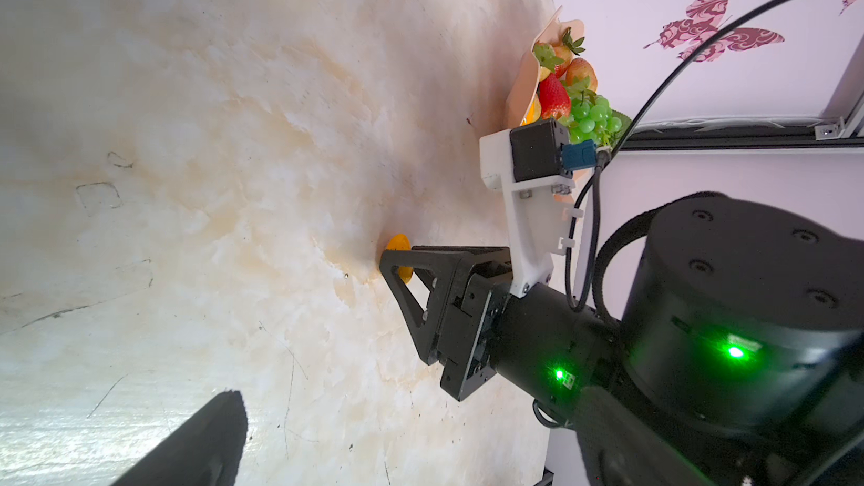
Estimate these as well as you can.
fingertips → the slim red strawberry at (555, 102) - 38.5 centimetres
